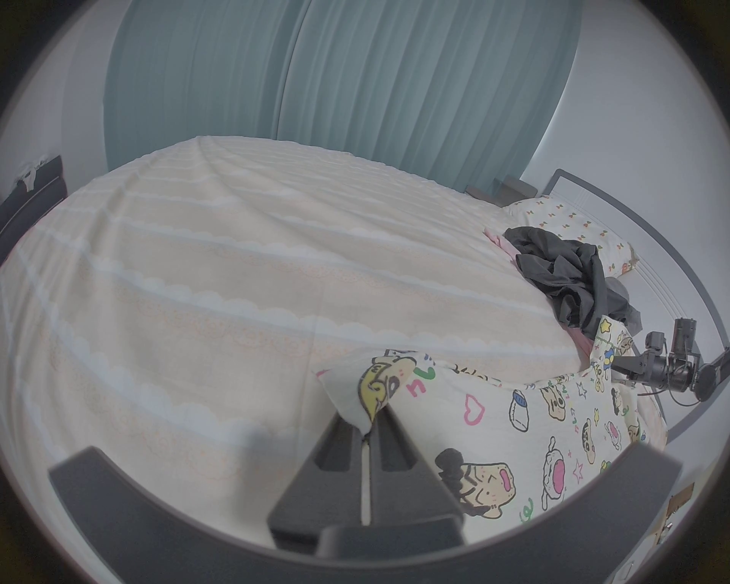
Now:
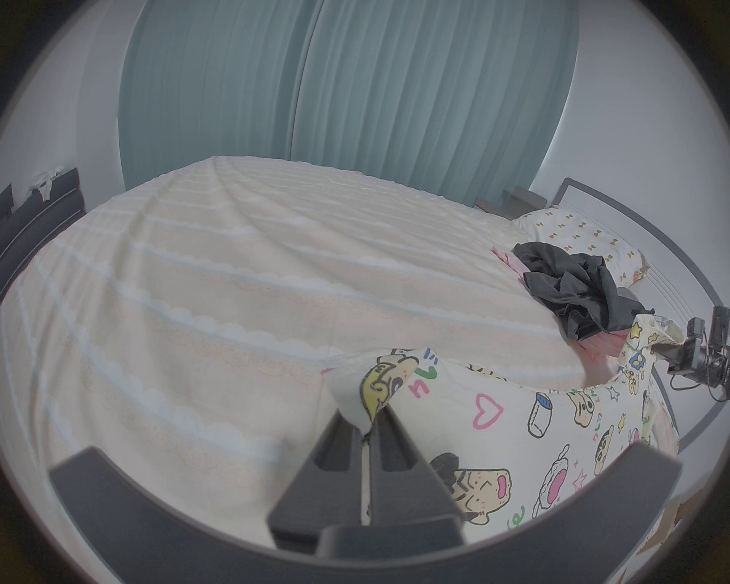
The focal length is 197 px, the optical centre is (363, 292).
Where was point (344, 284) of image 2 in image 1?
[333, 253]
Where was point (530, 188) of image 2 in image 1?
[521, 178]
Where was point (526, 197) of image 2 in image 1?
[517, 186]
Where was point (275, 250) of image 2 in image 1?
[259, 219]
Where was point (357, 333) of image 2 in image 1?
[348, 302]
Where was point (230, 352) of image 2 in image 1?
[204, 322]
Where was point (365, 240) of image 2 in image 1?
[356, 214]
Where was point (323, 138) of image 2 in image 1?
[313, 119]
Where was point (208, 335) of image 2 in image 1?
[181, 305]
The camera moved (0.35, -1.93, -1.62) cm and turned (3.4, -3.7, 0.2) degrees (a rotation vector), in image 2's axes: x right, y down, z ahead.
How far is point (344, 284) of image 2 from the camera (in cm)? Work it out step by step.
Same point in image 1: (333, 253)
Lens distortion: small
With the camera's turn undone = (333, 253) rotated by (-3.4, 3.7, -0.2) degrees = (346, 265)
Shift in y = 265 - 284 = -19 px
Pixels from centre = 265 - 292 = -27 px
Depth = (focal length × move down - pixels from centre × move ahead) / shift = (197 × (-1.93) - (-27) × (-1.62)) / (-19) = (-380.21 - 43.74) / (-19) = -423.95 / (-19) = 22.3 cm
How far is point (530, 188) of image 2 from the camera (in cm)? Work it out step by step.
Same point in image 1: (521, 178)
Lens distortion: too large to triangulate
Estimated depth ≈ 109.3 cm
